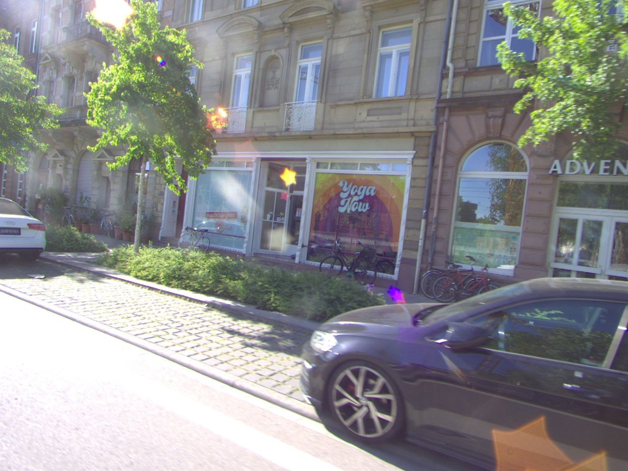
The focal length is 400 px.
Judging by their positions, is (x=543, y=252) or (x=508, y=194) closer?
(x=543, y=252)

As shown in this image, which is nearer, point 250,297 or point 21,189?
point 250,297

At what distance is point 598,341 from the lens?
356 cm

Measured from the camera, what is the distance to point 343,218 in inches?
492

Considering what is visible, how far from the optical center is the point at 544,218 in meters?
9.19

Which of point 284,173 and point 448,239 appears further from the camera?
point 284,173

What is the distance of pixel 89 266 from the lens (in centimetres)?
955

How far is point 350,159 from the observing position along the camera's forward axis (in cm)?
1229

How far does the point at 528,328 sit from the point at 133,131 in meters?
8.69

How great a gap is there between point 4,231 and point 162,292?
13.4 feet

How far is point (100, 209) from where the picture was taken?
19.4 metres

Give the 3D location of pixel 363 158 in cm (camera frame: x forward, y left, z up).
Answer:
(1199, -149, 221)

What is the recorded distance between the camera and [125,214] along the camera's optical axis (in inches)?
735

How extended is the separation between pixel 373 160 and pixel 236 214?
5787 millimetres

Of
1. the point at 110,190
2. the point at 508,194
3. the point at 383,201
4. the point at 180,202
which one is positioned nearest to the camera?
the point at 383,201

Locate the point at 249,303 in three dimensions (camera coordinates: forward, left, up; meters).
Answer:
(7.18, 1.14, -1.18)

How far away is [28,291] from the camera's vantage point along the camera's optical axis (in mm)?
6841

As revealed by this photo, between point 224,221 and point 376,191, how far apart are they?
6377 millimetres

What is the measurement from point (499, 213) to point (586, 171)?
6.49 meters

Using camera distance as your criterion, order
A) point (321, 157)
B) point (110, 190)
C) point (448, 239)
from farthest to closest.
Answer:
point (110, 190), point (321, 157), point (448, 239)

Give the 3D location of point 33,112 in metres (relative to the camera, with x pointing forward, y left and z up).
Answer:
(15.34, 10.45, 4.40)

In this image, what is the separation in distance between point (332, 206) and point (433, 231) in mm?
3508

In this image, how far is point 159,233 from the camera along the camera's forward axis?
16948mm
